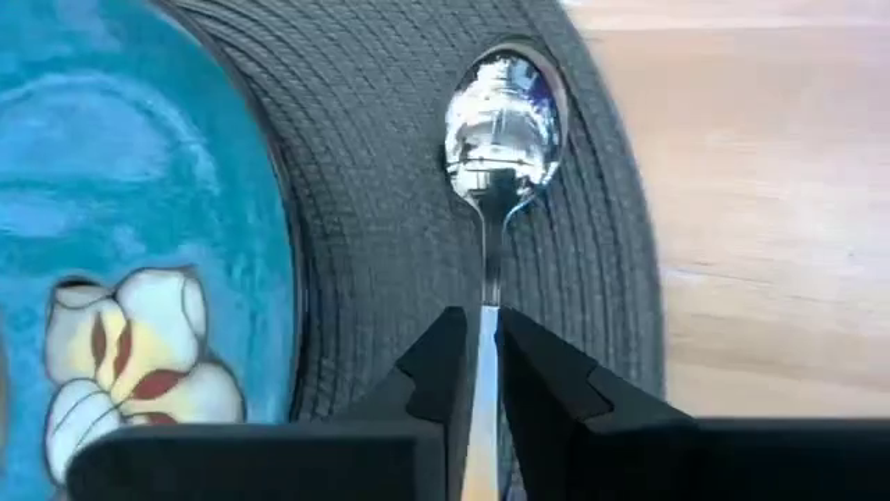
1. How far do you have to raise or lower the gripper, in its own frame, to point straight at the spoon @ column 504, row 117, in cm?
up 4.6
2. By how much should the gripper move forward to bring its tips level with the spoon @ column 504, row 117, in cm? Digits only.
3.1
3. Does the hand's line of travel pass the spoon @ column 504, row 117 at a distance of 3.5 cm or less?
nope
